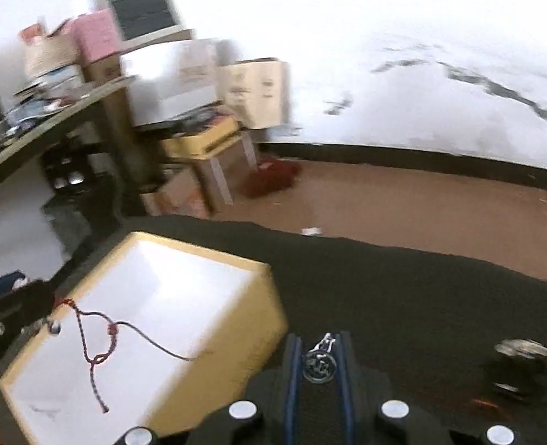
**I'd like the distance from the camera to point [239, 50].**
162.6 cm from the camera.

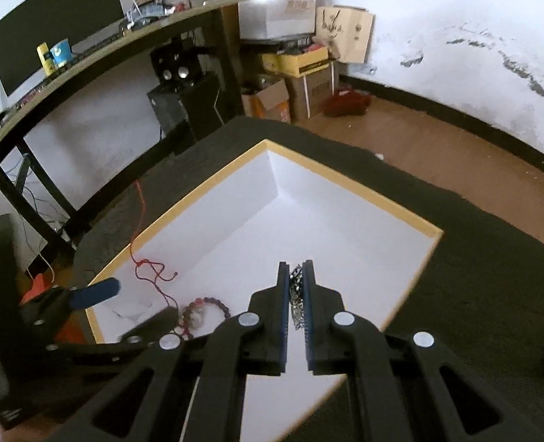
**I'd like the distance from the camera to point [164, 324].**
16.1 cm from the camera.

